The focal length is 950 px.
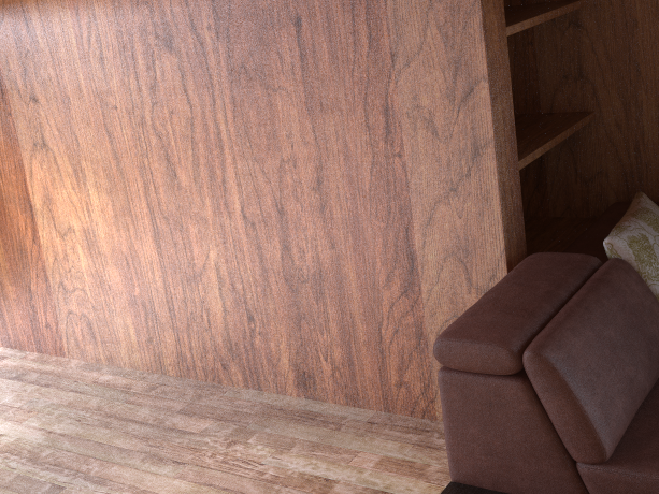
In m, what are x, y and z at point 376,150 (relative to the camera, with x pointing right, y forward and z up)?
(0.14, 2.78, 0.28)

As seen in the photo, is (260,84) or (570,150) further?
(570,150)

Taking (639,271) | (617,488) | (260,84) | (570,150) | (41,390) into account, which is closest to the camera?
(617,488)

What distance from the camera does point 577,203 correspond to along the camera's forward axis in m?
3.41

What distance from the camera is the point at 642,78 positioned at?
124 inches

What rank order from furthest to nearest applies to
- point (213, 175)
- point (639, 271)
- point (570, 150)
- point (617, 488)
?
point (570, 150)
point (213, 175)
point (639, 271)
point (617, 488)

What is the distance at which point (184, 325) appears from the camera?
3.45m

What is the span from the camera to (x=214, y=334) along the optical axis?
3383 millimetres

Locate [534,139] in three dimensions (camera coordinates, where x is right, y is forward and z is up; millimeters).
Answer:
(631, 2984, 335)

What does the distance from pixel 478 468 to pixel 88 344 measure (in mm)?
2019

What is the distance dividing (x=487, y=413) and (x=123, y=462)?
131 cm

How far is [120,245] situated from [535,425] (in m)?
1.87

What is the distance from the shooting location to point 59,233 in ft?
12.0

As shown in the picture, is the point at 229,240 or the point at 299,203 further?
the point at 229,240

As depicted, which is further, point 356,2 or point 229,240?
point 229,240

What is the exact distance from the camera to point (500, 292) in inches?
94.1

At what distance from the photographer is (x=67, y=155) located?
11.5 ft

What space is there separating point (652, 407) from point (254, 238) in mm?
1379

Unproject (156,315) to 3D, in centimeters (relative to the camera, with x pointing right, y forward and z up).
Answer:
(-64, 351, -25)

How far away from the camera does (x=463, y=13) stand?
98.7 inches

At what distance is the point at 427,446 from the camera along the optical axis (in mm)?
2847

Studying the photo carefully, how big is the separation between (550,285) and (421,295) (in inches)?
21.4

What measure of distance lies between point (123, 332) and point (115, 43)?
1125mm
